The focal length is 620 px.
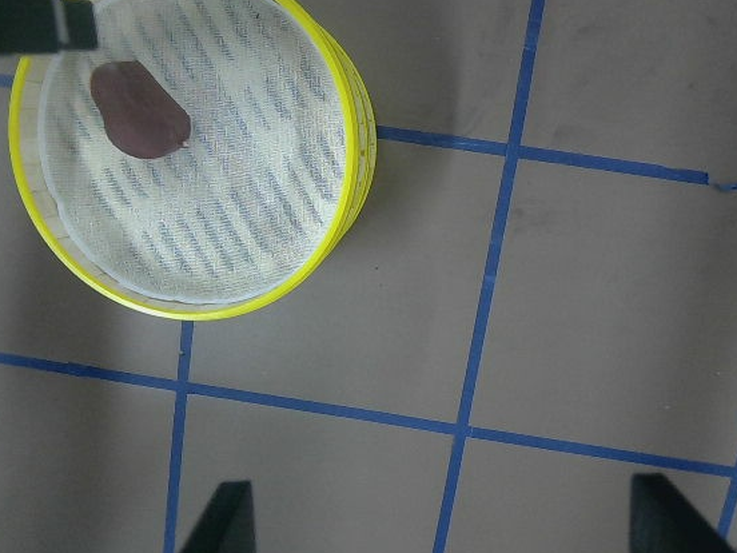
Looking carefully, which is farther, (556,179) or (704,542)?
(556,179)

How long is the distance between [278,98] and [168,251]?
12.7 cm

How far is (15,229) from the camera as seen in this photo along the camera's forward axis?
528mm

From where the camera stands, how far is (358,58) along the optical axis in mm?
473

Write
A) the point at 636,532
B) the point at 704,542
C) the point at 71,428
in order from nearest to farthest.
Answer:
the point at 704,542 < the point at 636,532 < the point at 71,428

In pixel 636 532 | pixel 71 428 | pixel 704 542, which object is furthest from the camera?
pixel 71 428

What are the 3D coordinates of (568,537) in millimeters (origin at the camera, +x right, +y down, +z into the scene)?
(175, 228, 542)

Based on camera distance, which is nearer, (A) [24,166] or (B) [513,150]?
(A) [24,166]

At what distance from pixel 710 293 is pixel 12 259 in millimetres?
576

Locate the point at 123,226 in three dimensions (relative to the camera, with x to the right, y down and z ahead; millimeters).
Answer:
(-164, -34, 422)

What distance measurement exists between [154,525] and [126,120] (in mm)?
378

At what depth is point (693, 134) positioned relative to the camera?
1.516ft

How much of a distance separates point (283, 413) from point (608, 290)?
0.290 meters

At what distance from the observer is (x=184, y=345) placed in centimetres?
53.6

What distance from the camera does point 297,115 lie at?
15.83 inches

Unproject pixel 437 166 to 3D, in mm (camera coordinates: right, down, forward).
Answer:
(54, -87, 485)

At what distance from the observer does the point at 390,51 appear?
0.470 metres

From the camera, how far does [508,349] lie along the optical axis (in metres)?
0.511

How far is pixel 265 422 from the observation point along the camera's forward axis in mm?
545

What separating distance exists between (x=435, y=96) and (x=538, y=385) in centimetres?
25.0

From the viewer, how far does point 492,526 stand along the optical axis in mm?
546

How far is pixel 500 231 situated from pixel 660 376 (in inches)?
7.07

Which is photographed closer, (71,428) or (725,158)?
(725,158)
